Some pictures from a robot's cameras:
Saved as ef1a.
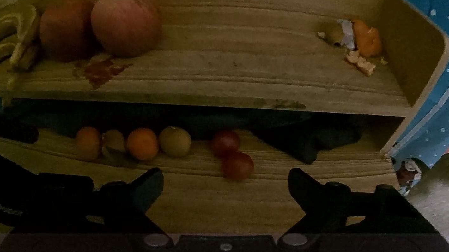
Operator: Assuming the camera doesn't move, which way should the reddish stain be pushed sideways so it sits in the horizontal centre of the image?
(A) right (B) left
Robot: (A) right
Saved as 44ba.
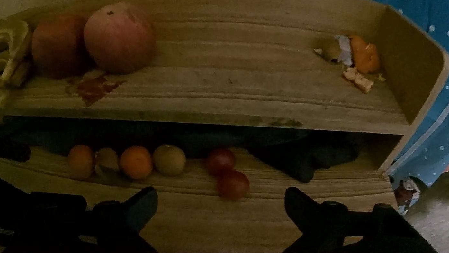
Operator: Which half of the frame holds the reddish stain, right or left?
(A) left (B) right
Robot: (A) left
